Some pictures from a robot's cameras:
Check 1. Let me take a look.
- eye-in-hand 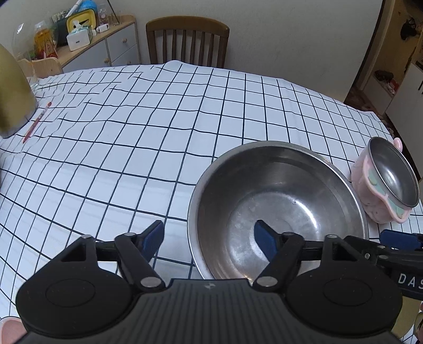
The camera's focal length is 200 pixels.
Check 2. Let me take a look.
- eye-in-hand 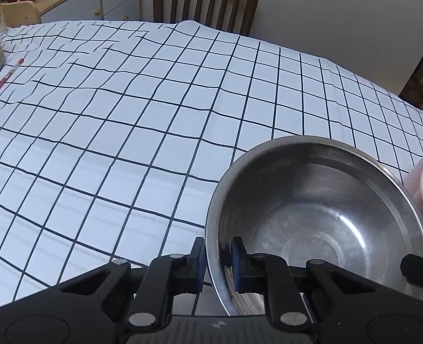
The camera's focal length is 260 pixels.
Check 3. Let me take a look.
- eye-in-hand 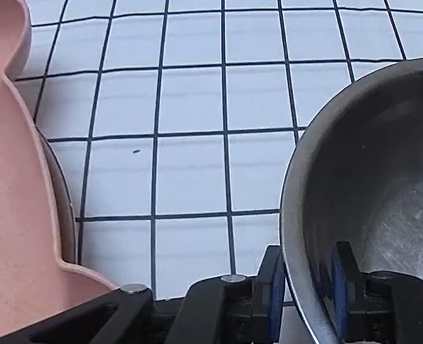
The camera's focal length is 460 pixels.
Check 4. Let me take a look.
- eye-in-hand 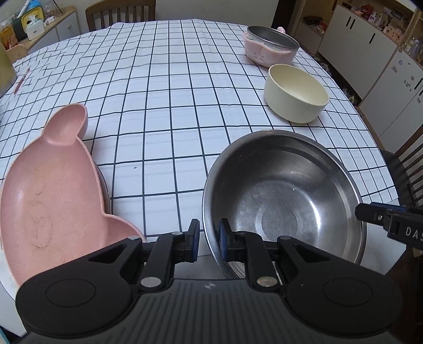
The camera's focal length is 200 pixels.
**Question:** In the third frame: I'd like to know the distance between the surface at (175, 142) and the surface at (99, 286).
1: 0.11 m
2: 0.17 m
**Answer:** 1

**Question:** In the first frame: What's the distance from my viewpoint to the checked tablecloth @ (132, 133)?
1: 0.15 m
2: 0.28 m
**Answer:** 2

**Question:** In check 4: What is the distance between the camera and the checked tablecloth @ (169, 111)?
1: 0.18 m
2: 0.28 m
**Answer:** 2

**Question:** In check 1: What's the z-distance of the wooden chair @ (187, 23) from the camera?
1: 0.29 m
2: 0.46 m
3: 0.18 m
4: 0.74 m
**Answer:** 4

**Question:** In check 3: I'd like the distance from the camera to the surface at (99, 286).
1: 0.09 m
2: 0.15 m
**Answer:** 2

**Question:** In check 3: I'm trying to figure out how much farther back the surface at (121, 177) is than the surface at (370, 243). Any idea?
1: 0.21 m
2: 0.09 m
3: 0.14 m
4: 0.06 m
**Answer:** 4

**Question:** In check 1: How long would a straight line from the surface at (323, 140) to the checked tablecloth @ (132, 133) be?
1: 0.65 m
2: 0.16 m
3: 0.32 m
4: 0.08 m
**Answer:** 3

